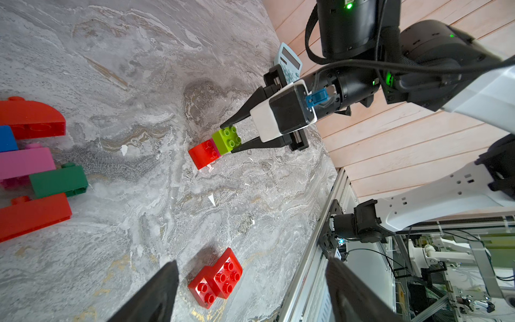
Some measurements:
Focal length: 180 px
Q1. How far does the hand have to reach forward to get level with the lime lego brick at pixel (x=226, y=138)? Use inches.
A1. The forward offset of the lime lego brick at pixel (x=226, y=138) from the gripper's fingertips along the approach axis is 7.1 in.

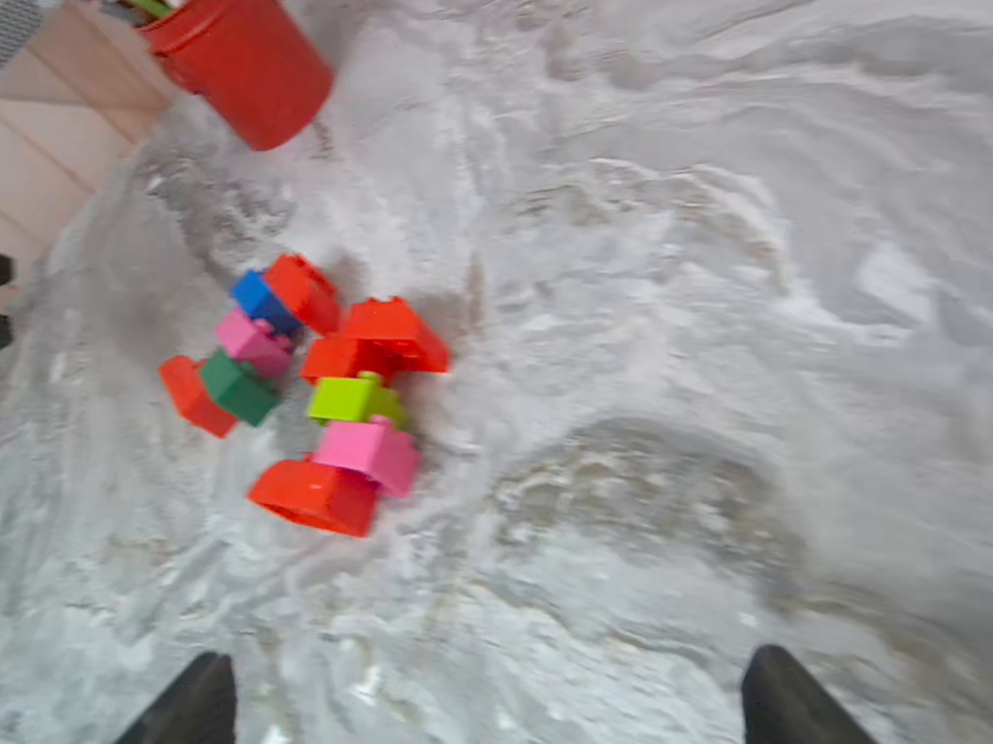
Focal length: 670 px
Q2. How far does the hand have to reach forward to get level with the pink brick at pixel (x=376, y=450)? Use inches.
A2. The forward offset of the pink brick at pixel (x=376, y=450) from the gripper's fingertips along the approach axis is 6.8 in.

